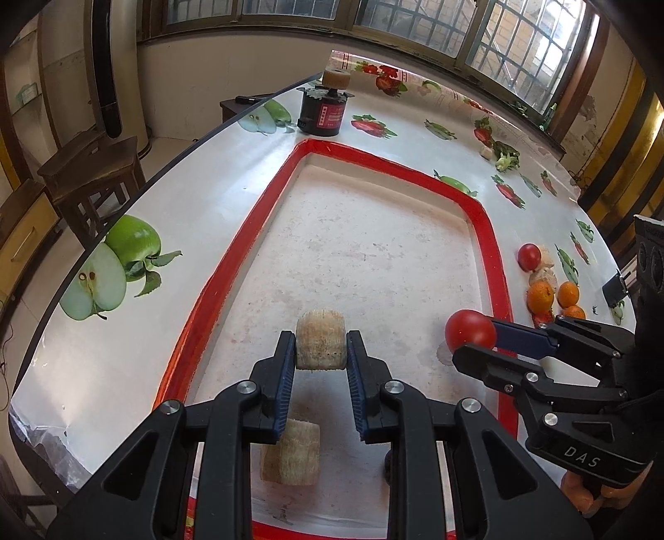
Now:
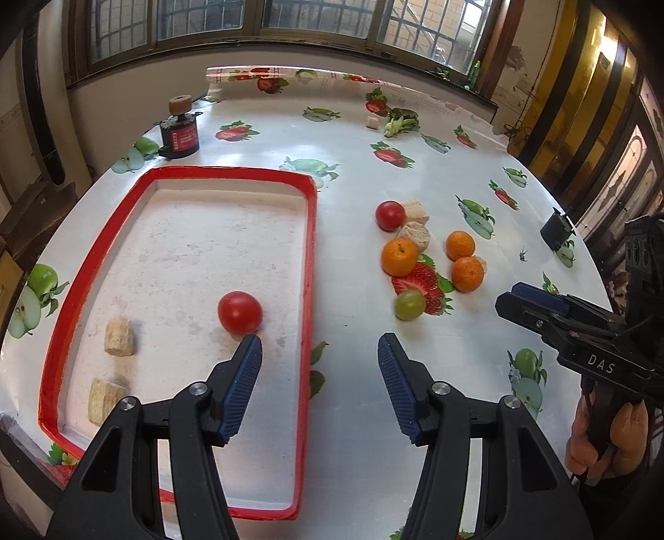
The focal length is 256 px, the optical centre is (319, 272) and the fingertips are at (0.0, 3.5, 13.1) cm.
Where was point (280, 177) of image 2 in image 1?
[450, 194]
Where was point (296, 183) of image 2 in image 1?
[465, 205]
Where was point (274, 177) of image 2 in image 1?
[444, 191]
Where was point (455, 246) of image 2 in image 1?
[567, 294]
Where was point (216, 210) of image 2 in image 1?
[392, 210]
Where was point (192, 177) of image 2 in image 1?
[359, 163]
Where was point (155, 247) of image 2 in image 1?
[329, 235]
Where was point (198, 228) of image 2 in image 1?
[380, 226]
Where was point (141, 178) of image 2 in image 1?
[299, 146]
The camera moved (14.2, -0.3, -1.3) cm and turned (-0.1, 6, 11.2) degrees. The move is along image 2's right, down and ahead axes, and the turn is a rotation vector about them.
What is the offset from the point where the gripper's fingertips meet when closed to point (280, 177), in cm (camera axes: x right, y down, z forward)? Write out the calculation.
In image 1: (450, 194)
Lens distortion: too large to triangulate
Depth by eye ≈ 26.5 cm
Right of the camera ≈ -4.2 cm
Down from the camera ≈ -10.4 cm
Offset = (right, down, depth) - fingertips = (-4.2, -10.4, 26.5) - (0.0, 3.5, 13.1) = (-4.2, -13.9, 13.4) cm
Between the fingers? no
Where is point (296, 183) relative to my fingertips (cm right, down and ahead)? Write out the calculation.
In image 1: (465, 205)
Lens distortion: too large to triangulate
Depth by eye ≈ 27.0 cm
Right of the camera ≈ -2.4 cm
Down from the camera ≈ -9.8 cm
Offset = (right, down, depth) - fingertips = (-2.4, -9.8, 27.0) - (0.0, 3.5, 13.1) = (-2.4, -13.3, 13.9) cm
Between the fingers? no
